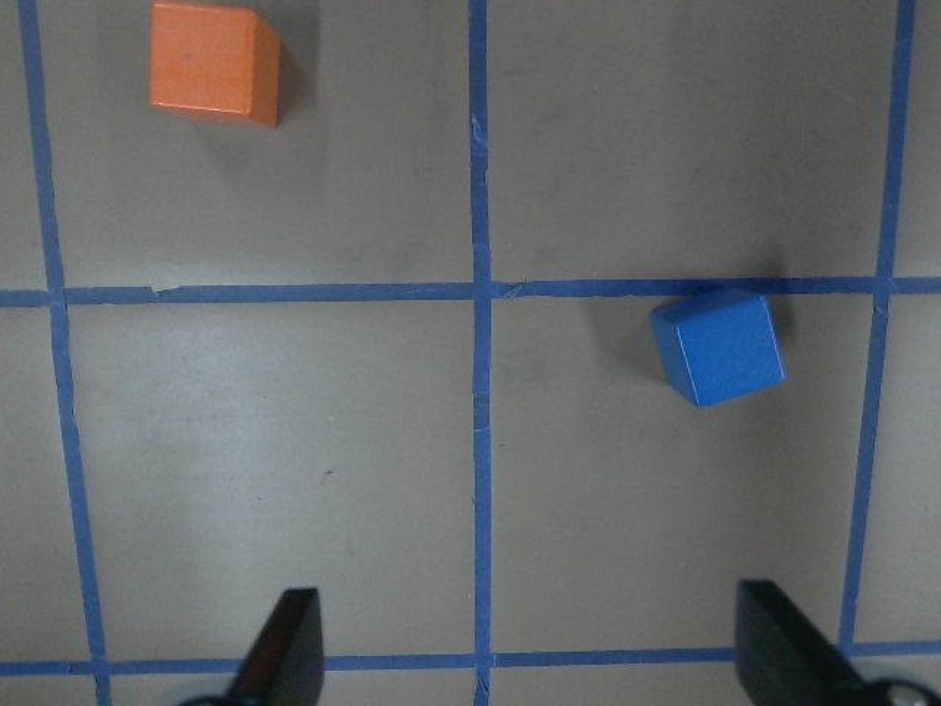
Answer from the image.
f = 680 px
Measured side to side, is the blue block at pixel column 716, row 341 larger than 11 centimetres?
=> Nope
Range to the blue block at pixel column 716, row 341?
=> Approximately 13.9 inches.
